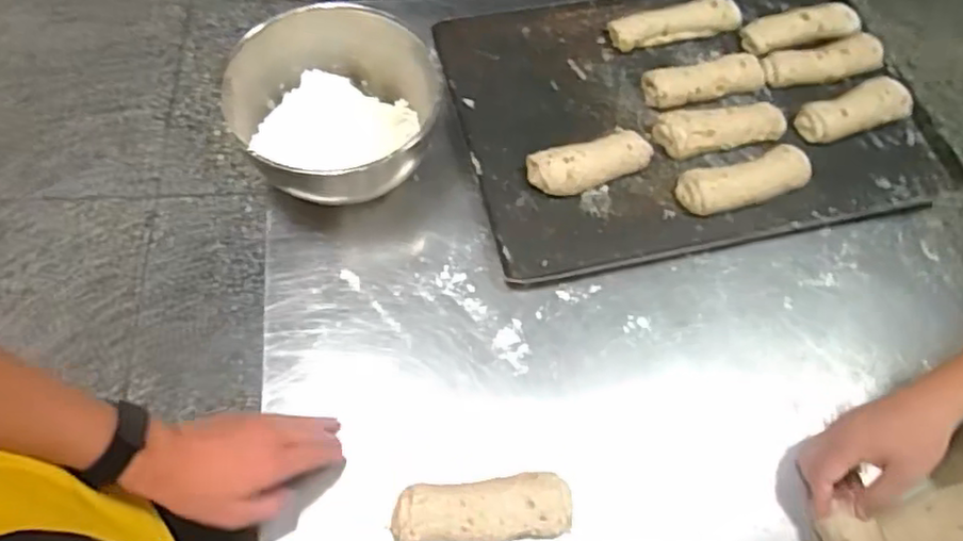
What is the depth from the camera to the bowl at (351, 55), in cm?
75.6
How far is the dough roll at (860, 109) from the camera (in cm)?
85.0
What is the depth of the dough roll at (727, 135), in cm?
82.5
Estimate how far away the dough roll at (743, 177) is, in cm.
79.1
